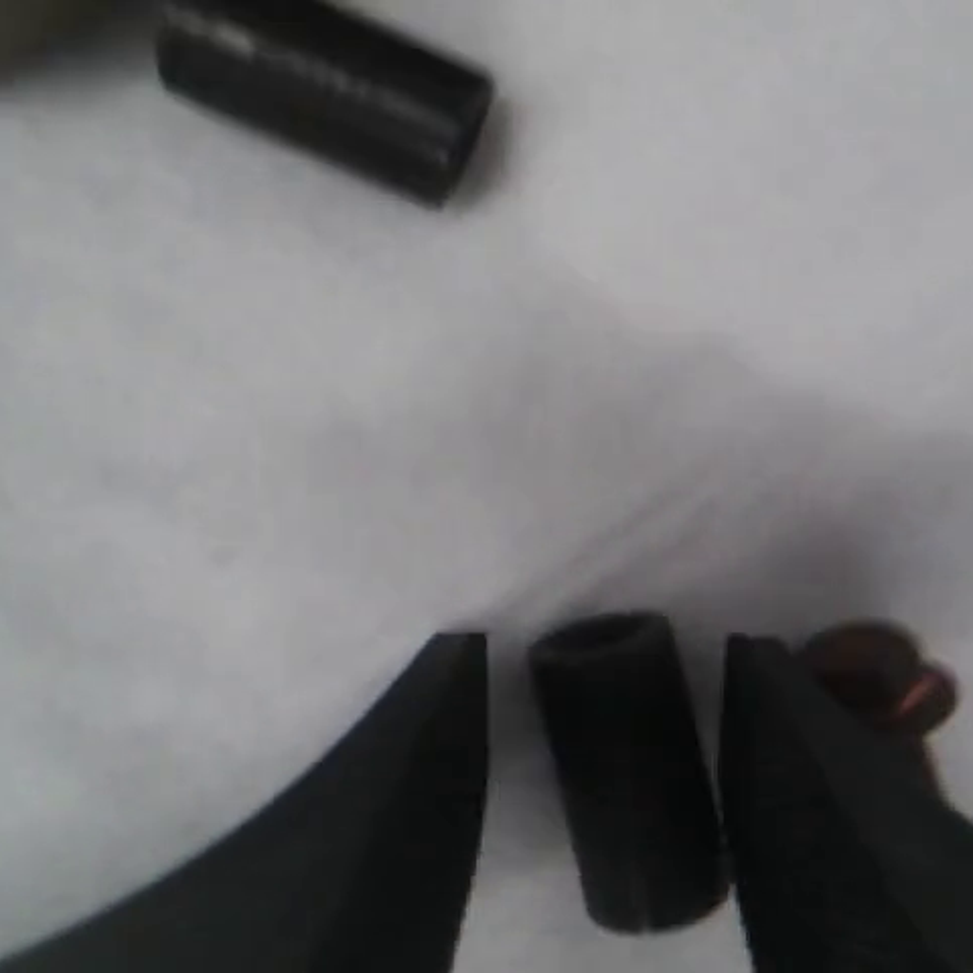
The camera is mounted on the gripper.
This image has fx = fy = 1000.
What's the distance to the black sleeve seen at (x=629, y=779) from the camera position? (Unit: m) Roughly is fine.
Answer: The depth is 0.11 m.
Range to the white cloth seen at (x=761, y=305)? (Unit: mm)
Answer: Somewhere near 129 mm.
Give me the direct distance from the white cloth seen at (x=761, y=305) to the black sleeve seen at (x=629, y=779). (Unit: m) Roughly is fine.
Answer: About 0.06 m apart.
